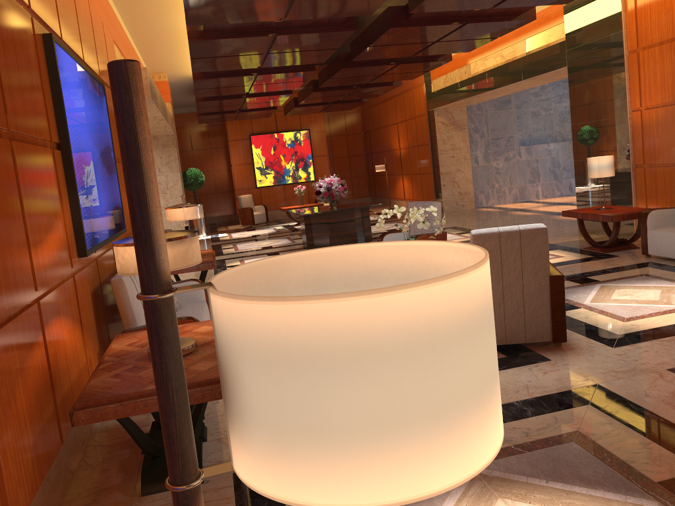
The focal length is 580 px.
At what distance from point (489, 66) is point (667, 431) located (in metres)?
10.3

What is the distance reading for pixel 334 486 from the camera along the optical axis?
1.66ft

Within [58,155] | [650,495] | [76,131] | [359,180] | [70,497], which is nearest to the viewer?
[650,495]

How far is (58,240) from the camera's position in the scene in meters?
3.44

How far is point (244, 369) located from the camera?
0.54 m

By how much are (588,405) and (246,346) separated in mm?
3392

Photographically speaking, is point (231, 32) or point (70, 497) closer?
point (70, 497)

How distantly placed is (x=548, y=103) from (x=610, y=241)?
32.1 ft

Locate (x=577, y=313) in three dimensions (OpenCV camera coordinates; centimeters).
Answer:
(214, 75, 522)

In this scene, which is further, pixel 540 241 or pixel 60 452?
pixel 540 241

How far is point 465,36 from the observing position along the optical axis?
8902 millimetres

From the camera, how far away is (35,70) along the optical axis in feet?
11.3

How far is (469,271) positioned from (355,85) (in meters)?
13.5

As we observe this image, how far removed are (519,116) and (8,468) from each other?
15.9 meters

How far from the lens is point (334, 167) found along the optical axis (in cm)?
2189

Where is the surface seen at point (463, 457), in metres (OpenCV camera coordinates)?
(0.11, 0.21, 0.53)

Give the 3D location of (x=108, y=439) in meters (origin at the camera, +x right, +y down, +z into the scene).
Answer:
(-1.44, 1.32, 3.68)

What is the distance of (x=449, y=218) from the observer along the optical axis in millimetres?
14098

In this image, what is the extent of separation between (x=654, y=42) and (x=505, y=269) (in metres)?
5.34

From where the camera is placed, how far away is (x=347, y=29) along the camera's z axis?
767 centimetres

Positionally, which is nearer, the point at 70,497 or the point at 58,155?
the point at 70,497

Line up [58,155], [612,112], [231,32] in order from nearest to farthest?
[58,155] < [231,32] < [612,112]

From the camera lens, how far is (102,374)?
3.04 meters
